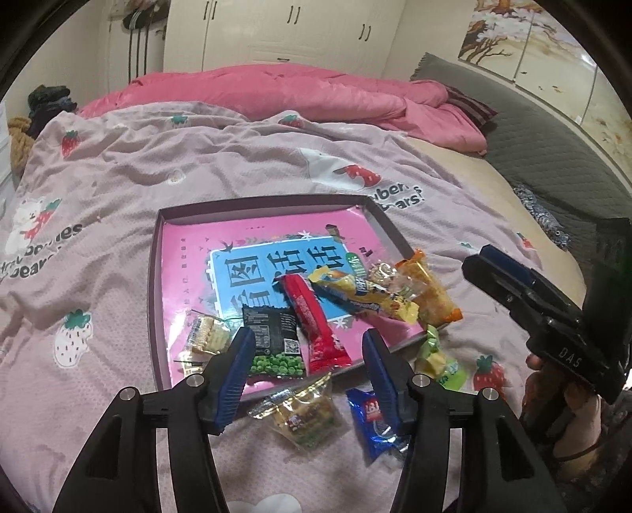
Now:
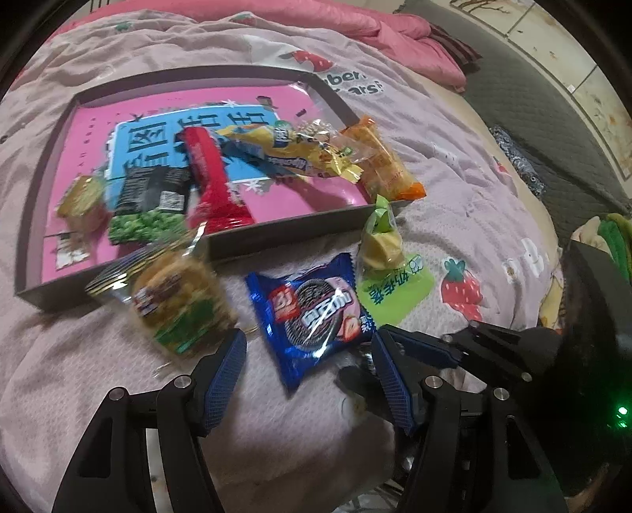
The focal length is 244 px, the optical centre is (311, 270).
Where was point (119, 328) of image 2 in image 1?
[254, 430]
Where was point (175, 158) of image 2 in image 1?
[276, 297]
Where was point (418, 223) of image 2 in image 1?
[456, 333]
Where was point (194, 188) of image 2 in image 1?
[297, 328]
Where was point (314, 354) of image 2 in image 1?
[389, 440]
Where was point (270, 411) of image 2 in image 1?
[357, 476]
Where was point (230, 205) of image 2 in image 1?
[335, 351]
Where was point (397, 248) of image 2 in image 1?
[442, 364]
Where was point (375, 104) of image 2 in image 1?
[418, 216]
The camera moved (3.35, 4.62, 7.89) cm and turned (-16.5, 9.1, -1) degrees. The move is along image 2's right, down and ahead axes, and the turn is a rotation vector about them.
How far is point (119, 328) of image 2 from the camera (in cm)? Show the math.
Same point in image 1: (254, 430)
Lens distortion: too large to triangulate
Depth ≈ 10.4 cm
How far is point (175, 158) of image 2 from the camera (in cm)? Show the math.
Same point in image 1: (276, 297)
Lens distortion: too large to triangulate
Depth ≈ 15.7 cm
